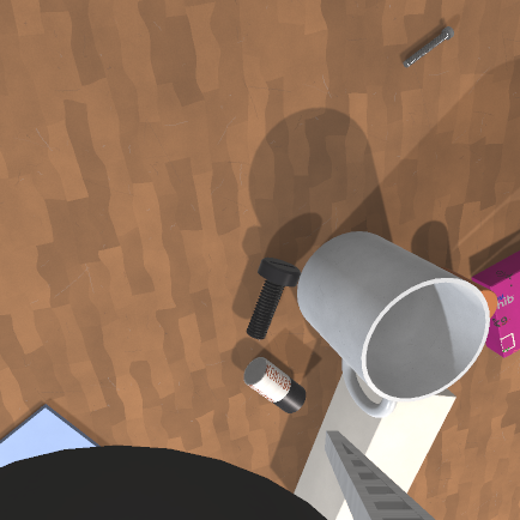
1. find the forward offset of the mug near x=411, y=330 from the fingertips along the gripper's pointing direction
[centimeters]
The axial distance from the jaws to the mug near x=411, y=330 is 21.8cm.
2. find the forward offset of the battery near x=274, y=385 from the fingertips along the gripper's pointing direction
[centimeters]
The axial distance from the jaws to the battery near x=274, y=385 is 21.7cm.
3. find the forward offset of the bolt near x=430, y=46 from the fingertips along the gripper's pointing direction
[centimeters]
The axial distance from the jaws to the bolt near x=430, y=46 is 22.8cm.
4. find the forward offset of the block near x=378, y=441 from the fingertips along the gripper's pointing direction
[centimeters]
The axial distance from the jaws to the block near x=378, y=441 is 20.2cm.
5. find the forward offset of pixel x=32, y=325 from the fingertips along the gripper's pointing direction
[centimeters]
The axial distance from the jaws to pixel x=32, y=325 is 19.8cm.
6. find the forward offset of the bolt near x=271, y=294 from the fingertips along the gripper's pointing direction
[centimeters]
The axial distance from the jaws to the bolt near x=271, y=294 is 21.2cm.
